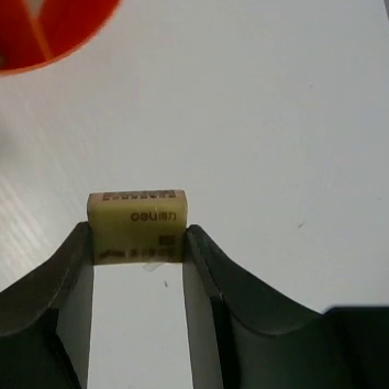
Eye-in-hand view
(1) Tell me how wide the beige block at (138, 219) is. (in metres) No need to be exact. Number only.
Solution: 0.03
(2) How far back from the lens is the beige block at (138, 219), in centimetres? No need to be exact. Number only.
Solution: 14
